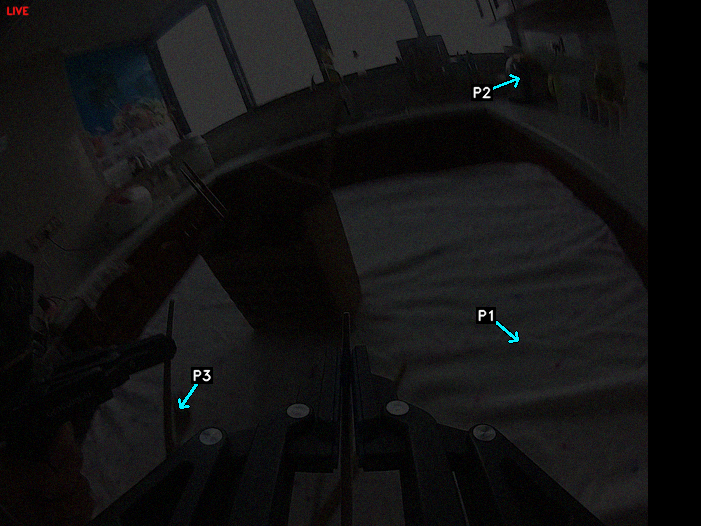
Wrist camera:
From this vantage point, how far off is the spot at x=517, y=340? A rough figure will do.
21 centimetres

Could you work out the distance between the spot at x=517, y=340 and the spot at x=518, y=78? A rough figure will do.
127 centimetres

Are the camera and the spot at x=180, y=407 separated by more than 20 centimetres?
Yes

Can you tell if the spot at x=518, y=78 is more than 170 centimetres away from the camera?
No

